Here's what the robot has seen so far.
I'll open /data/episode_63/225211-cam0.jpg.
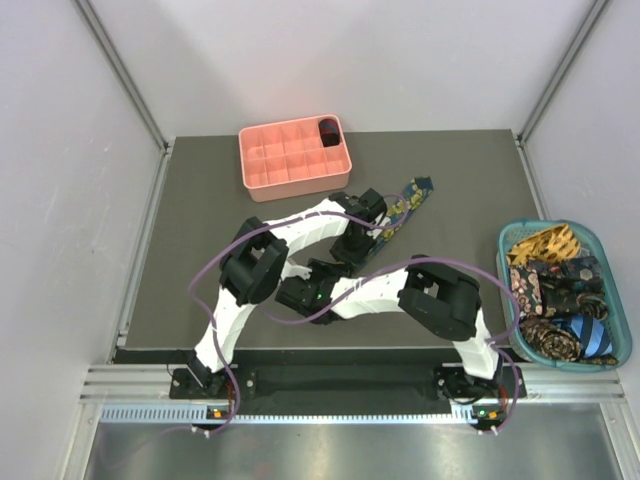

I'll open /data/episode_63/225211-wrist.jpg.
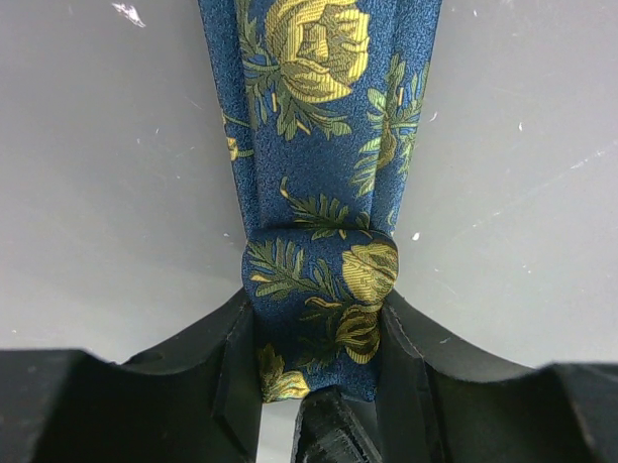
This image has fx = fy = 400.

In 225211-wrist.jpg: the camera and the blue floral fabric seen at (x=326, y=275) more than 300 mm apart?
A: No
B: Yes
A
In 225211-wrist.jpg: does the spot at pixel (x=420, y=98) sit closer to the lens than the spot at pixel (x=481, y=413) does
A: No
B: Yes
A
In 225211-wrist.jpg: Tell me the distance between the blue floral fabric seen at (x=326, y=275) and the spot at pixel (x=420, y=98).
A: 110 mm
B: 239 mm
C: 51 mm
C
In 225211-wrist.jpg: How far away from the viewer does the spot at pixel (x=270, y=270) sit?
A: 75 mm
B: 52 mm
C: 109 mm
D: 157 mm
C
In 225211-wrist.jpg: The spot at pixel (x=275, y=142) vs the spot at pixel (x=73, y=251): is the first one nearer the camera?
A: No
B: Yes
B
